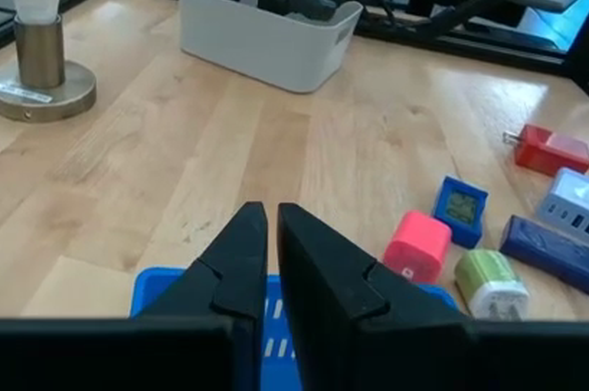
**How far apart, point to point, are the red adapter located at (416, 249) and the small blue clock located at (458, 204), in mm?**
104

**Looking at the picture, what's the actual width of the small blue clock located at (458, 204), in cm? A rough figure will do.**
4

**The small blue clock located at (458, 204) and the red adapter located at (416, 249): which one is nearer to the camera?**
red adapter

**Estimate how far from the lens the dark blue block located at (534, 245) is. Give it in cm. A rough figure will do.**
33

